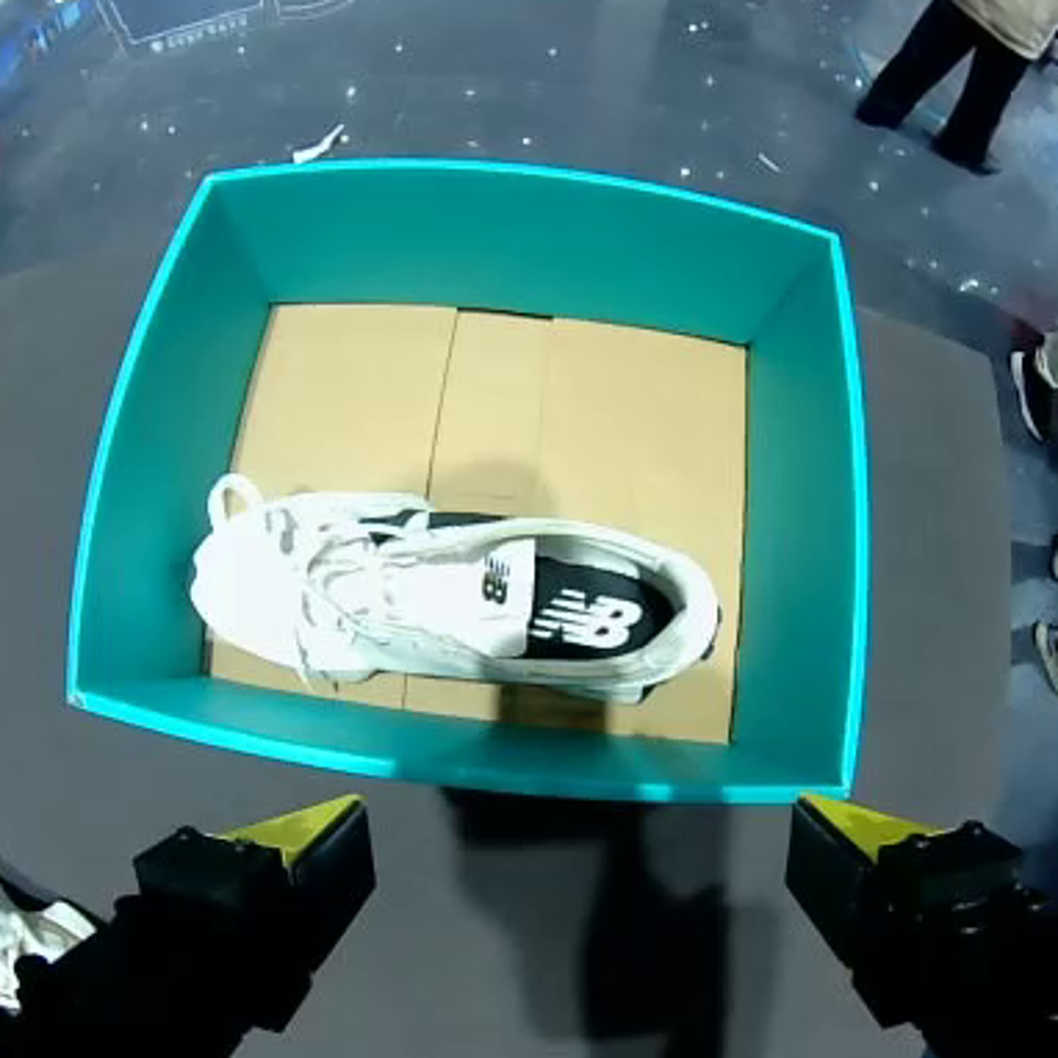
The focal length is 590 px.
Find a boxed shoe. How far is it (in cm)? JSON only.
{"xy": [405, 591], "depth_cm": 26.2}
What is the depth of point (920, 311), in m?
1.402
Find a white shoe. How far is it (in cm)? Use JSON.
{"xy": [472, 605], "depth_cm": 25.8}
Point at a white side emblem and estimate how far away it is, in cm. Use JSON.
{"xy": [574, 627], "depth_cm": 31.6}
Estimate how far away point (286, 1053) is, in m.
0.307
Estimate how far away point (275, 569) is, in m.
0.276
